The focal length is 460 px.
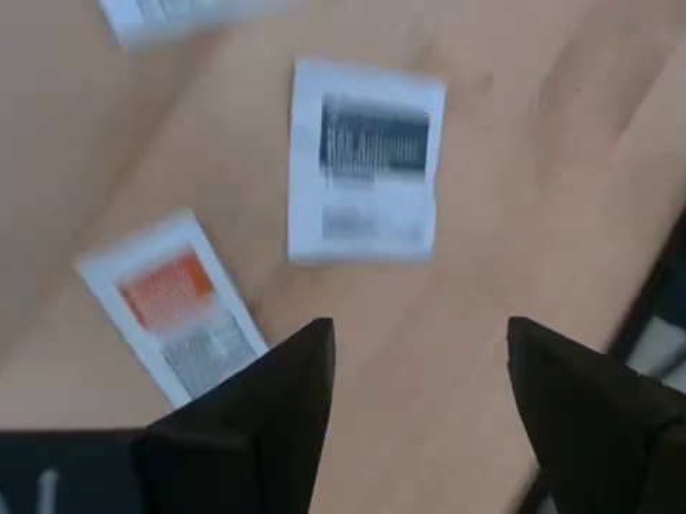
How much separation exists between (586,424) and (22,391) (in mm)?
134

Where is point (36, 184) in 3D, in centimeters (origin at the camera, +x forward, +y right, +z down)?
(11.9, -7.4, -1.8)

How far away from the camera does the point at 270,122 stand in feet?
0.44

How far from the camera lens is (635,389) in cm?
6.6

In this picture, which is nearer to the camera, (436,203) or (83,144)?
(83,144)

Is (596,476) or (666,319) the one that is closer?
(596,476)

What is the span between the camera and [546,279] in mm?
181

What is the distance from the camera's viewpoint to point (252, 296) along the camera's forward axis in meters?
0.14

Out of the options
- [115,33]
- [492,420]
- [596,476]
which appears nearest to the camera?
[596,476]

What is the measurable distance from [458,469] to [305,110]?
0.487 ft

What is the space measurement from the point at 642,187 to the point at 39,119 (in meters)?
0.22

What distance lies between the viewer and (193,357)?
5.43 inches

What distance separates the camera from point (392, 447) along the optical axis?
169 mm

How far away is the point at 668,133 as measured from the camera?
190mm

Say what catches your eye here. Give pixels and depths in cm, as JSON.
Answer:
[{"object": "packets", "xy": [362, 157], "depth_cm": 14.4}]

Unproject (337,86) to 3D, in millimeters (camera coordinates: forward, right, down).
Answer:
(138, -1, -50)

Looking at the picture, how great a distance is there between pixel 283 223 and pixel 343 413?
0.07 m

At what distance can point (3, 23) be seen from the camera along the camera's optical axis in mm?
111
